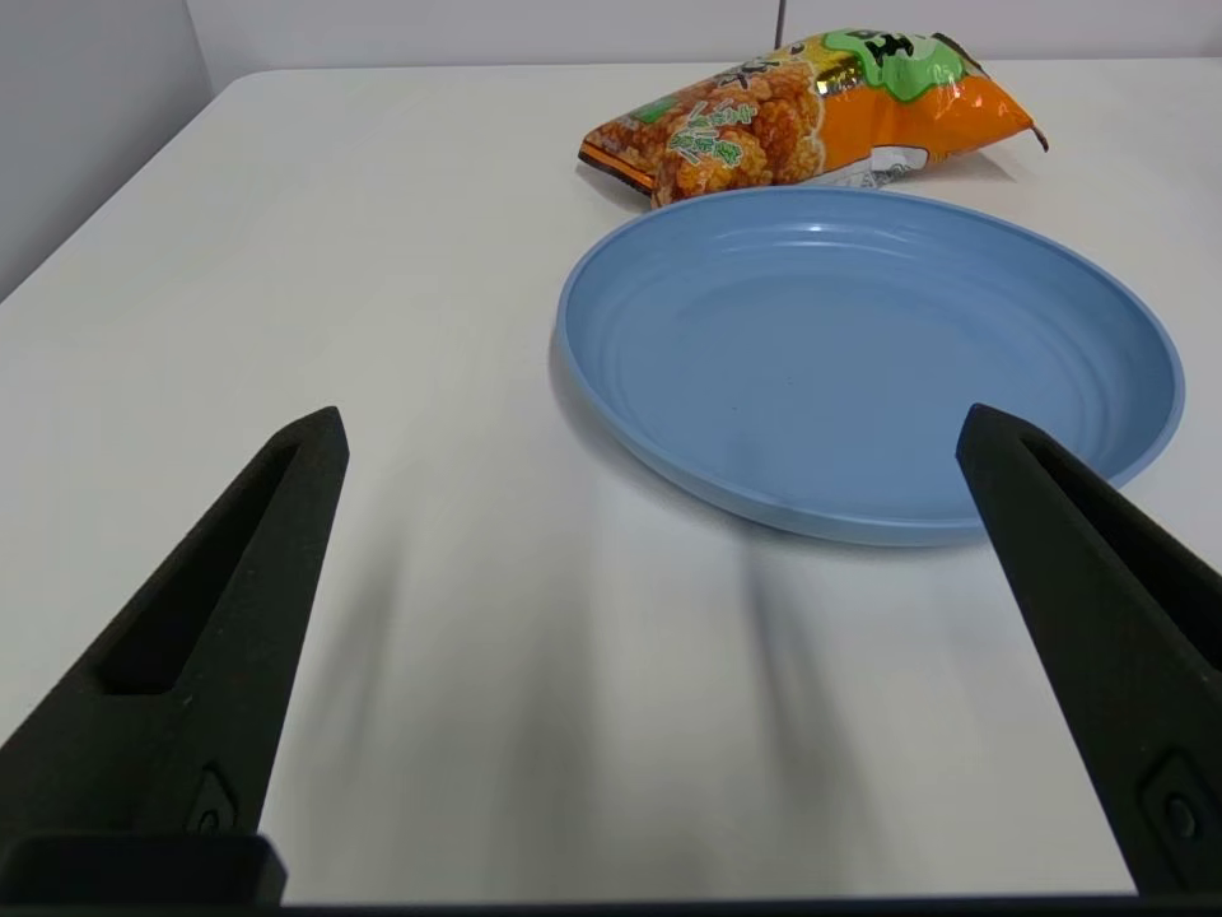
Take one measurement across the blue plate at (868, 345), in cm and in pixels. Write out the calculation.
Actual size ~ 18.8 cm
Edges: (554, 332), (1184, 402)
Size in pixels = sqrt((1184 - 554)**2 + (402 - 332)**2) = 634 px
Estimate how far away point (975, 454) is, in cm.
11.7
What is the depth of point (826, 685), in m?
0.194
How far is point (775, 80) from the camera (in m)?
0.358
